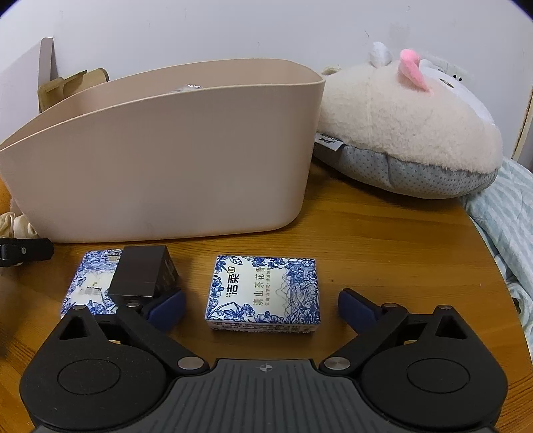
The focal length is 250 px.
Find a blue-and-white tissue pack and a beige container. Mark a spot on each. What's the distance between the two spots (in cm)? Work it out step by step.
Blue-and-white tissue pack: at (263, 295), depth ≈ 13.6 cm
Beige container: at (167, 160), depth ≈ 13.2 cm
Gap in the image plane ≈ 9.5 cm
Depth gap = 13.6 − 13.2 = 0.4 cm
Total distance = √(gap in the image plane² + depth gap²) = √(9.5² + 0.4²) = 9.5 cm
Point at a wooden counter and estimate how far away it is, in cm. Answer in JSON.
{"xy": [383, 233], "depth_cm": 20.3}
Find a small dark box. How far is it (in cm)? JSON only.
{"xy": [142, 275], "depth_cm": 13.4}
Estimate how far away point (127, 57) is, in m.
0.358
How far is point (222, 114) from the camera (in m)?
0.117
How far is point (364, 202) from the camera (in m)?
0.235
